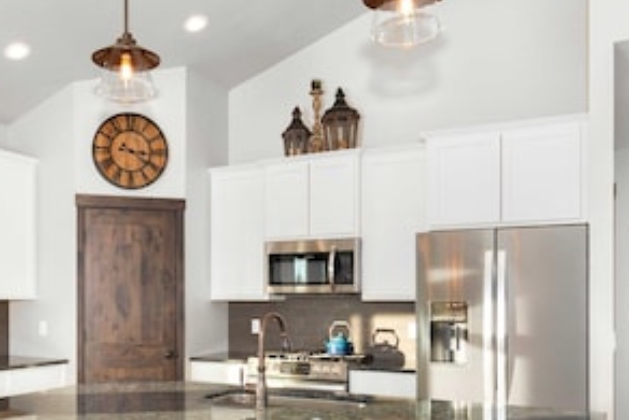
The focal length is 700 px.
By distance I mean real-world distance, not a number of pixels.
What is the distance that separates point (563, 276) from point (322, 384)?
1.67m

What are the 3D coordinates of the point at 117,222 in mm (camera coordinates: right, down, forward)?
(-1437, 92, 4973)

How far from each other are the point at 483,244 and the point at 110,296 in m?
2.54

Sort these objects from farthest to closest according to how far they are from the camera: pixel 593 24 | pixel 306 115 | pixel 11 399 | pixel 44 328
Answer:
1. pixel 306 115
2. pixel 44 328
3. pixel 593 24
4. pixel 11 399

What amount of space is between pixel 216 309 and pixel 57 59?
223 centimetres

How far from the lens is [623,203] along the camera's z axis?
668cm

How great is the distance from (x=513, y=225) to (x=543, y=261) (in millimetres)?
347

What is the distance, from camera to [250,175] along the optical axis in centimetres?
542

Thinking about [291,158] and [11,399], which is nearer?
[11,399]

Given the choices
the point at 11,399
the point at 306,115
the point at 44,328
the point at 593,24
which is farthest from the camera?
the point at 306,115

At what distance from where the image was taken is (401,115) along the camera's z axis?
5.45 meters

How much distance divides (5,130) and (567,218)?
3.96 meters

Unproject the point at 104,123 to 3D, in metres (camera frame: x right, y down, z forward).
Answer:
(-1.53, -0.62, 5.04)

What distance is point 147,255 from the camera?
5.05 m

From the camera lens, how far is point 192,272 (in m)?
5.24

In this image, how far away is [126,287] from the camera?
494cm

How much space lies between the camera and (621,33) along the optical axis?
3.95 meters

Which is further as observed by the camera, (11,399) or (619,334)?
(619,334)

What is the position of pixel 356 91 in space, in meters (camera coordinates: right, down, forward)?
(0.29, -0.88, 5.59)

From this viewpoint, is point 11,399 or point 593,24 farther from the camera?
point 593,24

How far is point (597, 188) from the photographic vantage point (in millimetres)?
4022

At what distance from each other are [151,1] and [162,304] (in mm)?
2083

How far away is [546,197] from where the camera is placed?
434 centimetres
